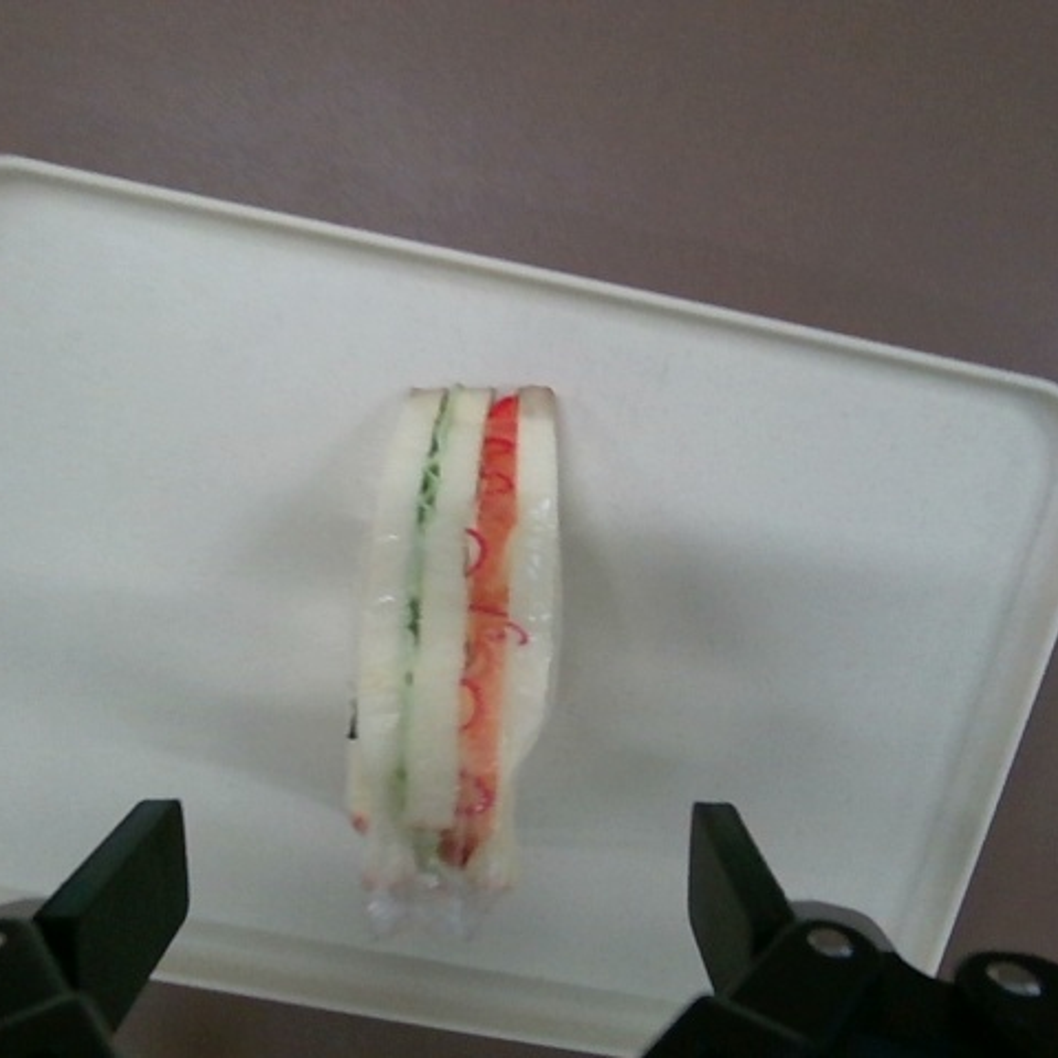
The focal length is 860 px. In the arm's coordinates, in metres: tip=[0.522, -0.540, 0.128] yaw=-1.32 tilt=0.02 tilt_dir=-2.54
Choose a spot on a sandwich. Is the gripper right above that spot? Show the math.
Sandwich: pixel (459, 664)
Going straight down, the gripper lands at: (459, 693)
Error right in the picture ≈ 0.000 m
Error up in the picture ≈ 0.008 m
Picture right, in the arm's axes = (cos(yaw), sin(yaw)) = (cos(-1.32), sin(-1.32)) = (0.248, -0.969)
Picture up, in the arm's axes = (-sin(yaw), cos(yaw)) = (0.969, 0.248)
Move = error right × picture right + error up × picture up = 0.000 × (0.248, -0.969) + 0.008 × (0.969, 0.248) = (0.008, 0.002) m
New position = tip + move = (0.522, -0.540) + (0.008, 0.002) = (0.530, -0.538) m
Distance to move = √(0.008² + 0.002²) = 0.008 m
Lined up (within 0.02 m)? 0.008 < 0.02, so yes
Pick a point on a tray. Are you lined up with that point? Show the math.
Tray: pixel (65, 439)
Going straight down, the gripper lands at: (459, 693)
Error right in the picture ≈ -0.129 m
Error up in the picture ≈ 0.064 m
Picture right, in the arm's axes = (cos(yaw), sin(yaw)) = (cos(-1.32), sin(-1.32)) = (0.248, -0.969)
Picture up, in the arm's axes = (-sin(yaw), cos(yaw)) = (0.969, 0.248)
Move = error right × picture right + error up × picture up = -0.129 × (0.248, -0.969) + 0.064 × (0.969, 0.248) = (0.030, 0.141) m
New position = tip + move = (0.522, -0.540) + (0.030, 0.141) = (0.552, -0.399) m
Distance to move = √(0.030² + 0.141²) = 0.144 m
Lined up (within 0.02 m)? 0.144 ≥ 0.02, so no
